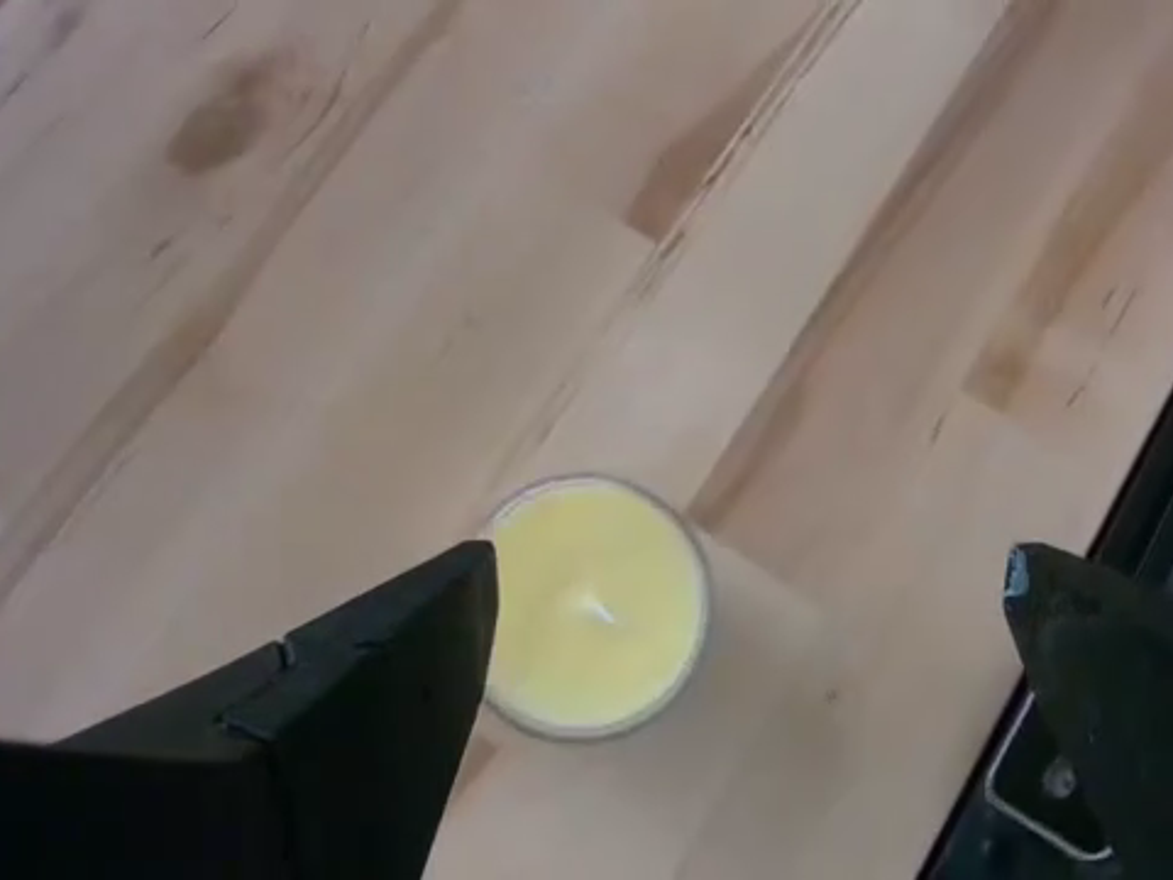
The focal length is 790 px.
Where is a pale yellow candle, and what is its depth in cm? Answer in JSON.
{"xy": [604, 587], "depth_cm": 15.9}
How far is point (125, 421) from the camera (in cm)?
19.1
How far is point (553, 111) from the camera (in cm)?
21.5
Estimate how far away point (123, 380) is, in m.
0.19
